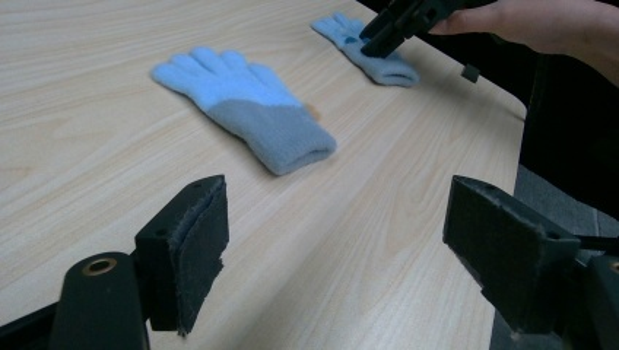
Prompt: how much further back is pixel (x=85, y=60) compared to pixel (x=574, y=309)
a) 30.3cm b) 7.1cm c) 3.4cm d) 14.7cm
Response: d)

Prompt: Which lies at the greater depth: pixel (x=419, y=105) or pixel (x=86, y=318)?
a) pixel (x=419, y=105) b) pixel (x=86, y=318)
Response: a)

Prompt: Kindly provide the distance between pixel (x=85, y=60) and pixel (x=135, y=29).
a) 5.6cm b) 2.6cm
Response: a)

